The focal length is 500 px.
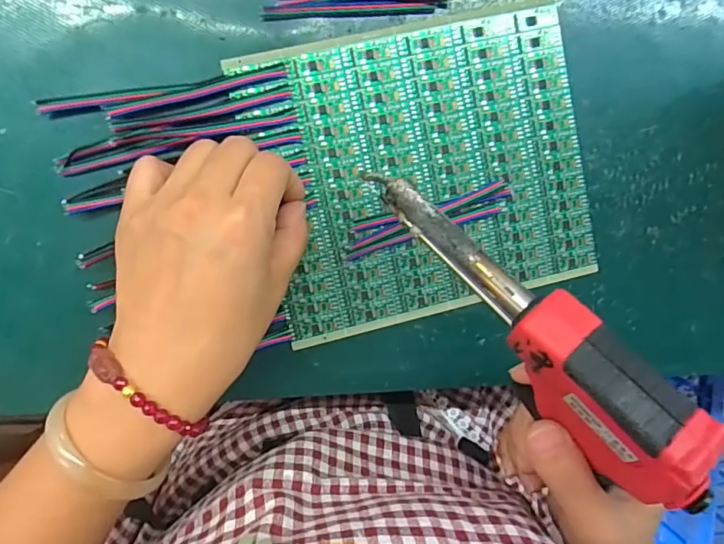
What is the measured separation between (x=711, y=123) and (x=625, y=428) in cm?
23.7

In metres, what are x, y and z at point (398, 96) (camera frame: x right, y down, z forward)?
(0.021, -0.100, 0.287)

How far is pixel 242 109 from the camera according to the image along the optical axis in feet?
0.896

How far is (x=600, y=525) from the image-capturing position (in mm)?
226

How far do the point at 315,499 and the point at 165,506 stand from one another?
5.77 inches

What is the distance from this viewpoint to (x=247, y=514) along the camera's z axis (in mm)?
239

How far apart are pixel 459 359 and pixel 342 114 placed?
162 millimetres

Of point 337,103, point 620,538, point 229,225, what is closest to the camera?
point 229,225

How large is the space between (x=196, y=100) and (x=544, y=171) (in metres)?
0.204

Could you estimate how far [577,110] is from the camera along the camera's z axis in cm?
30.3

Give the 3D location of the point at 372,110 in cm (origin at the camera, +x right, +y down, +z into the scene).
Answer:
(0.6, -9.1, 28.5)

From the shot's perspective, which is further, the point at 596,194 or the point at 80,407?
the point at 596,194

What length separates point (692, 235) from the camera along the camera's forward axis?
1.075ft

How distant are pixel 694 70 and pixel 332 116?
0.225m

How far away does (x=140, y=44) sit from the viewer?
263 mm

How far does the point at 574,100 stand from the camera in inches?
11.87

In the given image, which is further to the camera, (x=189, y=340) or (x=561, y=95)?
(x=561, y=95)

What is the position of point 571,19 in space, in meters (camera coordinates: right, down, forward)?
(0.123, -0.147, 0.297)

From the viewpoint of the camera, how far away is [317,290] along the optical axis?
293mm

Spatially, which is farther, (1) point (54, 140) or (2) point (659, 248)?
(2) point (659, 248)

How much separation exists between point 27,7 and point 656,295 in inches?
15.64

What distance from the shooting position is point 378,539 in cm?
21.2

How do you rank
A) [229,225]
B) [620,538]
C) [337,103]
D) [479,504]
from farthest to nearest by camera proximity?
[337,103] → [479,504] → [620,538] → [229,225]
